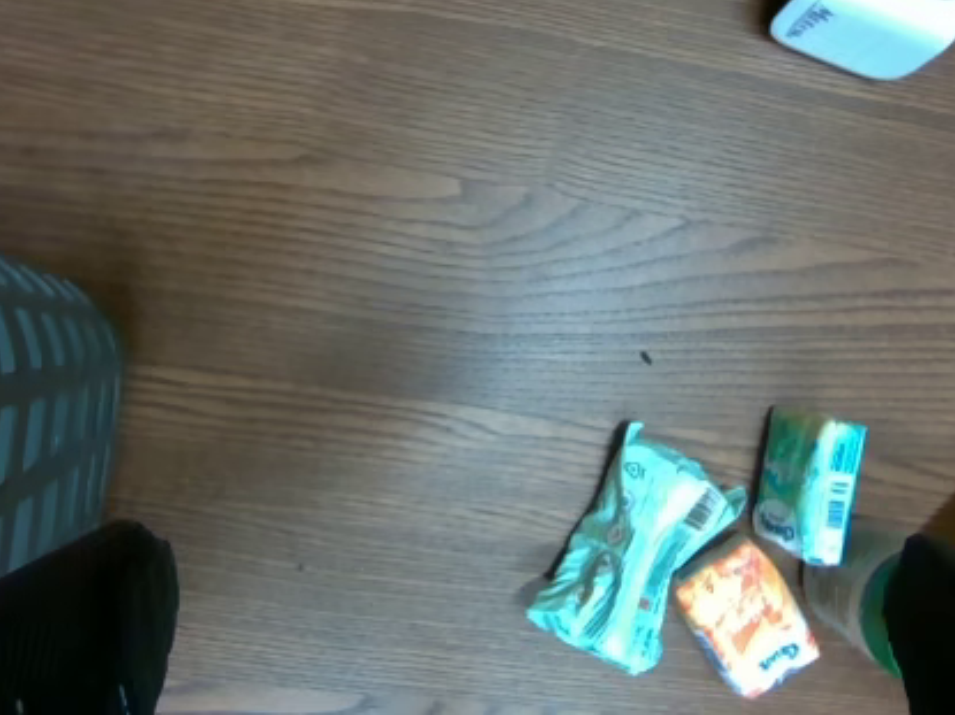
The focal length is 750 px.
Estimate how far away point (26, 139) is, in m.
0.381
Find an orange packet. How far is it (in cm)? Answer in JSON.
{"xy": [732, 592], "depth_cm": 40.6}
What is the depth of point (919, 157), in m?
0.452
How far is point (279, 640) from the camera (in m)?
0.396
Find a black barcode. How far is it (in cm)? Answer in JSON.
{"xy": [707, 506], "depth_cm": 40.3}
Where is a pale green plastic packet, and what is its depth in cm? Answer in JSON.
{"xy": [661, 511], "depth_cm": 39.6}
